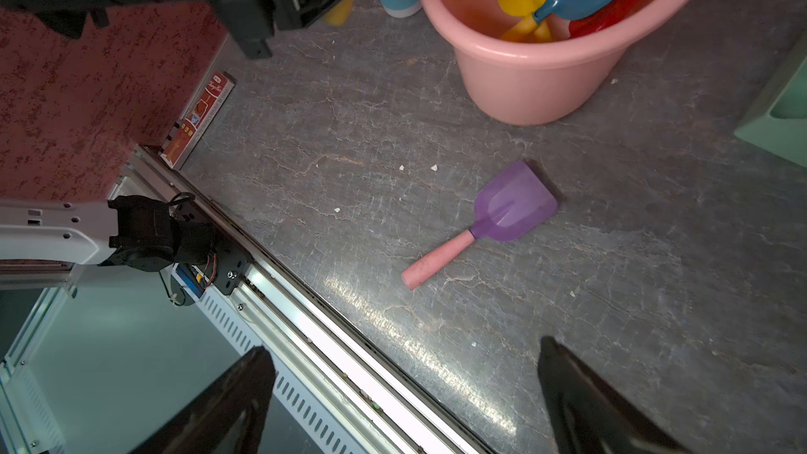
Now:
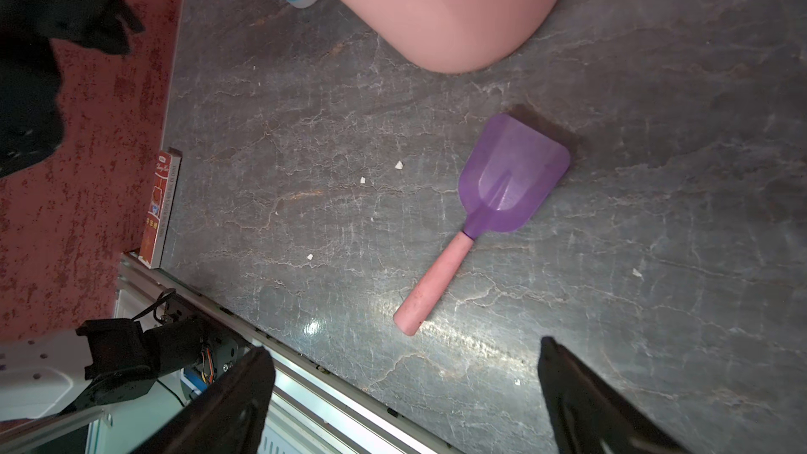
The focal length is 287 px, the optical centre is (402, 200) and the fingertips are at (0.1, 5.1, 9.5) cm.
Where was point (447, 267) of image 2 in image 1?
[452, 251]
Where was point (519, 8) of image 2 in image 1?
[558, 104]
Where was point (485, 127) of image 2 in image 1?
[506, 166]
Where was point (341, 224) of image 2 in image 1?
[373, 194]
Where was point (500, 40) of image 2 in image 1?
[539, 115]
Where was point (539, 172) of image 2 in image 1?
[533, 209]
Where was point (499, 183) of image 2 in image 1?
[504, 207]
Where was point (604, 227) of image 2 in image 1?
[562, 259]
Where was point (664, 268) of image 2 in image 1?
[589, 296]
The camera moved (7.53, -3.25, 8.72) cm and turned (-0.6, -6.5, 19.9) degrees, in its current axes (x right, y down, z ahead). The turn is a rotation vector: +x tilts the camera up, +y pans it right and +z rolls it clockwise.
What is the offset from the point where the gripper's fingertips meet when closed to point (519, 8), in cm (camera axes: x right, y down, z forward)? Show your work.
In image 1: (558, 104)
Lens distortion: small, but non-square pixels can throw off triangulation
Estimated depth ≈ 19.5 cm
Right of the camera ≈ 8.0 cm
Down from the camera ≈ -12.1 cm
Offset = (right, down, depth) - fingertips = (8.0, -12.1, 19.5) - (0.1, 5.1, 9.5) = (7.9, -17.2, 10.0) cm
Would closing now pinch that exact spot? no
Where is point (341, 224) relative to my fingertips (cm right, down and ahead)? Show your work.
In image 1: (373, 194)
Lens distortion: small
Corrected for the turn = (373, 194) rotated by (0.6, 6.5, -19.9) degrees = (404, 196)
Disparity in x = 404 - 341 = 63 px
Pixels from centre = 404 - 402 = 2 px
Depth = (focal length · move right - pixels from centre · move ahead) / disparity = (287 · 7.53 - 2 · 8.72) / 63 = (2161.11 - 17.44) / 63 = 2143.67 / 63 = 34.0 cm
Right of the camera = (x - centre x) · depth / focal length = (341 - 402) · 34.0 / 287 = -7.2 cm
Down from the camera = (y - centre y) · depth / focal length = (224 - 200) · 34.0 / 287 = 2.8 cm
Offset = (right, down, depth) - fingertips = (-7.2, 2.8, 34.0) - (0.1, 5.1, 9.5) = (-7.3, -2.3, 24.5) cm
Would closing now pinch that exact spot? no
